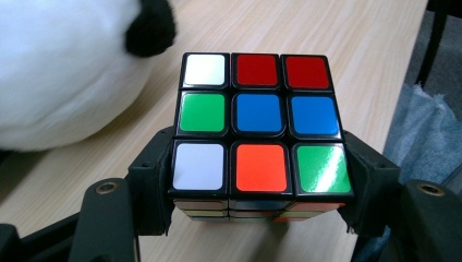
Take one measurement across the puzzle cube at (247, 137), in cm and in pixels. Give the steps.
Physical span ≈ 5.2 cm
Edge pixels: (175, 136), (342, 139)
Span in the image = √((342 − 175)² + (139 − 136)²) = 167 px
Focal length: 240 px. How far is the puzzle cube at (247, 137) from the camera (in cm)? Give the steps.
Depth = focal length × physical span / span in the image = 240 × 5.2 / 167 = 7.5 cm
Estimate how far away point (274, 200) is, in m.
0.066
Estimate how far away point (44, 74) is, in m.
0.083
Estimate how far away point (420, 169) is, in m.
0.210
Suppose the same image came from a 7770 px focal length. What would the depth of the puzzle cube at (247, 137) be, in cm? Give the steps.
Depth = focal length × physical span / span in the image = 7770 × 5.2 / 167 = 241.9 cm
